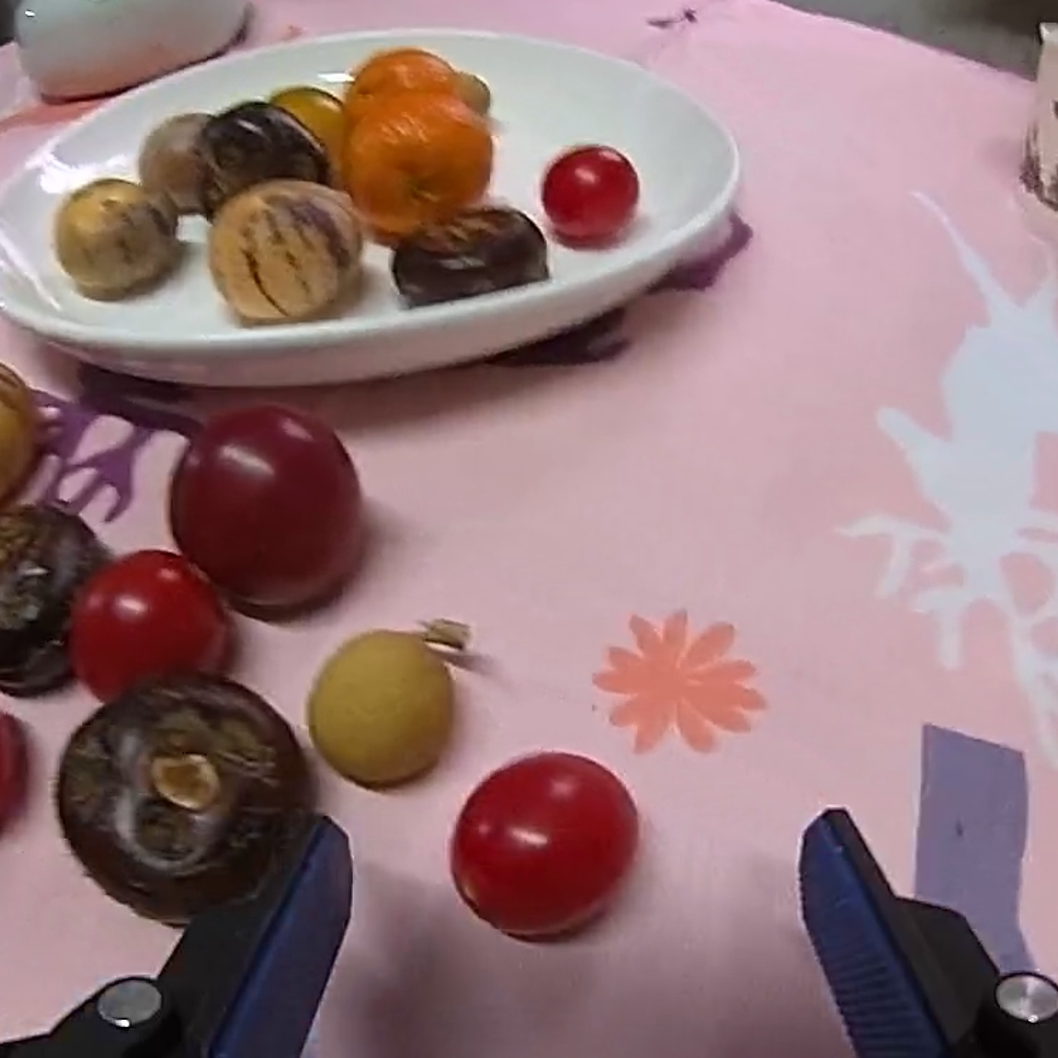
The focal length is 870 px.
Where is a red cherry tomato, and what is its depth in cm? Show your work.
Pixel: (548, 830)
Opposite edges: (492, 923), (592, 762)
Apparent size = √((592 − 492)² + (923 − 762)²) = 190 px
Physical size ≈ 3.0 cm
Distance from the camera = focal length × physical size ÷ apparent size = 870 × 3.0 ÷ 190 = 13.7 cm
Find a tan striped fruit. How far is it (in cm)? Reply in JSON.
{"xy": [289, 241], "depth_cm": 19.7}
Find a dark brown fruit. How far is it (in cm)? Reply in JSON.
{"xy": [186, 779], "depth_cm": 12.8}
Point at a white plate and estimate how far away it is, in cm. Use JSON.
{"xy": [557, 95], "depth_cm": 31.1}
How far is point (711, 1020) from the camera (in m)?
0.132
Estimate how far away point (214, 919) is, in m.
0.091
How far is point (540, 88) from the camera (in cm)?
31.4
